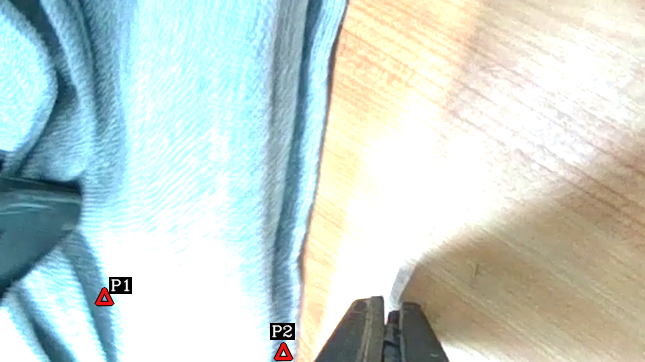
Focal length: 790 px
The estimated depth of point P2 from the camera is 0.18 m.
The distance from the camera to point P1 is 0.20 m.
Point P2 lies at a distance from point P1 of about 0.05 m.
